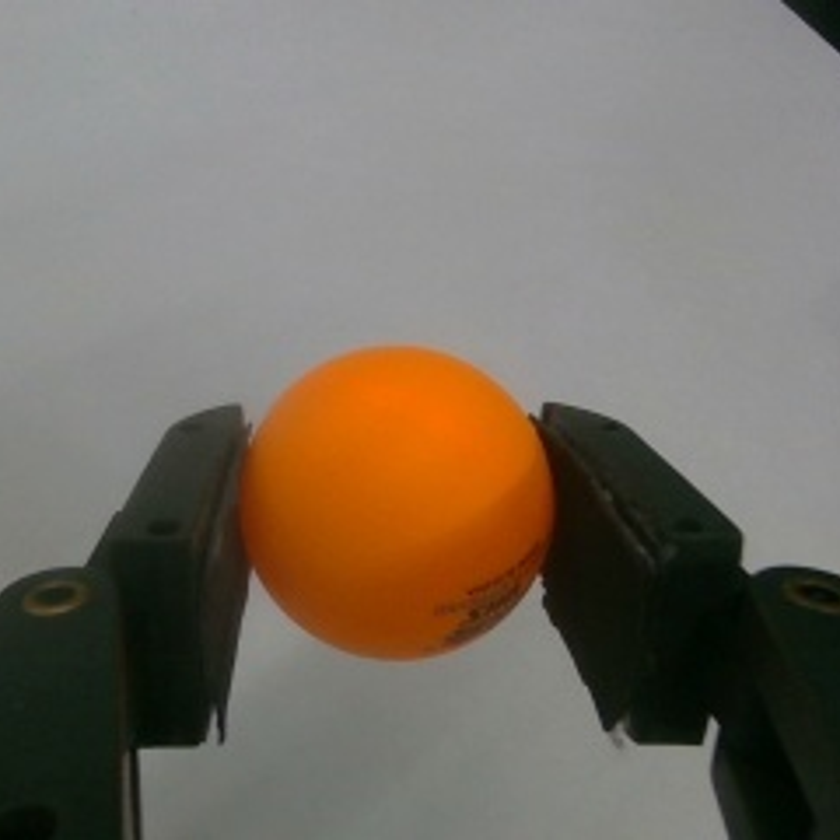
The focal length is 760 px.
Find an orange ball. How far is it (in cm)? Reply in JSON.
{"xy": [397, 498], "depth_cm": 7.5}
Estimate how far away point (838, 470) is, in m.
0.284
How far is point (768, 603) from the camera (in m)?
0.064
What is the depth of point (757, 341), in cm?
30.6
